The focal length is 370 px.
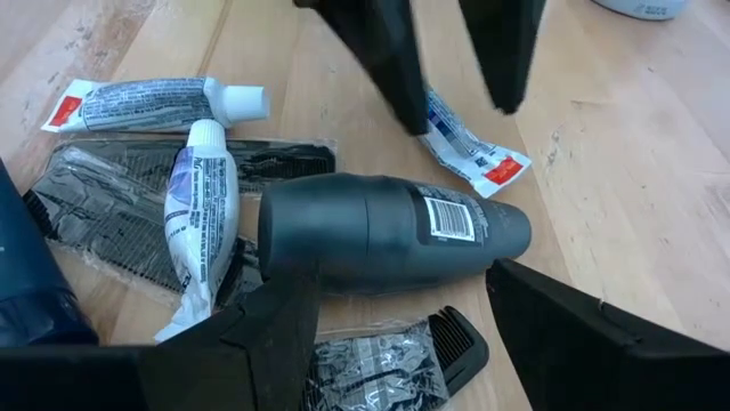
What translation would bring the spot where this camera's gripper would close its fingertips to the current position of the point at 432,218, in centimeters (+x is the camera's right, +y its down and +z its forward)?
(1.4, -1.5, 2.3)

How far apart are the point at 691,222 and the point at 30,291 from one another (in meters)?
0.288

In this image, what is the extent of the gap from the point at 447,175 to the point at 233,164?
0.342 feet

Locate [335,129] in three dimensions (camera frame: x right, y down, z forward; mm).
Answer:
(-15, -42, 199)

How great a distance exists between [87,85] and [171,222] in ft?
0.354

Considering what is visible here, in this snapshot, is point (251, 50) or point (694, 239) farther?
point (251, 50)

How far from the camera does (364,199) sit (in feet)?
0.408

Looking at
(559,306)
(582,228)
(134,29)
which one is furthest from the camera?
(134,29)

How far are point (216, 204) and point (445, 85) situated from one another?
0.163 meters

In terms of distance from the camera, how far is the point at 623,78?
268 millimetres

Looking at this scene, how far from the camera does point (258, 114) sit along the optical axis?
175 millimetres

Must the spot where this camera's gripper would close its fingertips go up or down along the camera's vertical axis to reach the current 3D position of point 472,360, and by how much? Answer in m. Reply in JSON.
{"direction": "down", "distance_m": 0.038}

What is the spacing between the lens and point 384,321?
0.472 ft

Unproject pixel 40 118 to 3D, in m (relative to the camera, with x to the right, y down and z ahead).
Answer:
(-0.155, -0.043, 0.176)

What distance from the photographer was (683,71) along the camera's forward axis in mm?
285

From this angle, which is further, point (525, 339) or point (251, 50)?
point (251, 50)

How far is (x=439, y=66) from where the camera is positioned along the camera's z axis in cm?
24.4

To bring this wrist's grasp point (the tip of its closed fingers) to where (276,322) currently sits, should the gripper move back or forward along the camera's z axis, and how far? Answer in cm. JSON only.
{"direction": "back", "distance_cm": 3.9}

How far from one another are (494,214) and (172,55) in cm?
19.8

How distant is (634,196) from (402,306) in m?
0.149

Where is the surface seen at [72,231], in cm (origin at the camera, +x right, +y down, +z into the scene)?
(-11.5, 0.9, 14.5)

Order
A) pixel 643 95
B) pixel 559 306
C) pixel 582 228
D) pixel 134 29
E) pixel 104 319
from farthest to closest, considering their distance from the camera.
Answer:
pixel 643 95, pixel 134 29, pixel 582 228, pixel 104 319, pixel 559 306

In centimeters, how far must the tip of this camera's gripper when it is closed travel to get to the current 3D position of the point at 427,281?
3.2

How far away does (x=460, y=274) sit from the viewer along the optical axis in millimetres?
143

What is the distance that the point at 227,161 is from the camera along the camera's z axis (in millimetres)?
150

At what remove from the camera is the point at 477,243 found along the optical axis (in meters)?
0.142

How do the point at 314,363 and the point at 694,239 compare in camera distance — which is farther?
the point at 694,239
